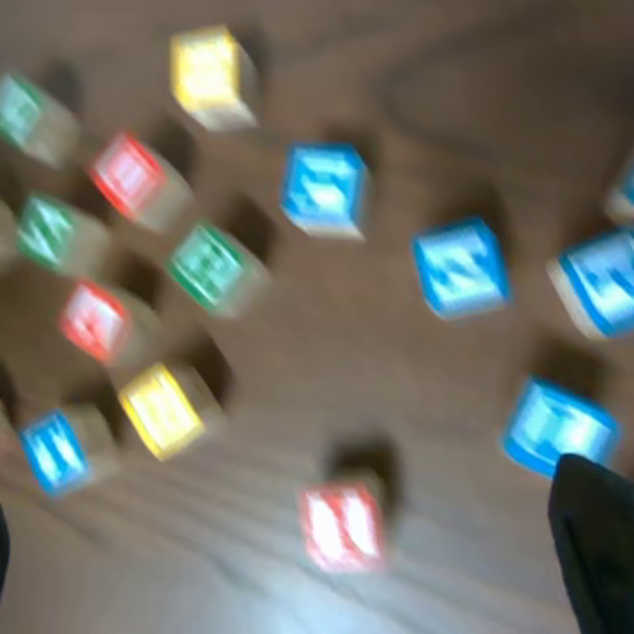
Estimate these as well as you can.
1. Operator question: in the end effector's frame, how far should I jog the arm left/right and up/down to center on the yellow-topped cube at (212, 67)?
Left by 2.3cm / up by 6.5cm.
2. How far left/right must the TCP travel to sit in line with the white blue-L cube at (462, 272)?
Right by 7.9cm.
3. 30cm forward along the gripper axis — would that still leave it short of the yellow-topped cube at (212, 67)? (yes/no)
No.
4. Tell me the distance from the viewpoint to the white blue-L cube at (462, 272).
22.5cm.
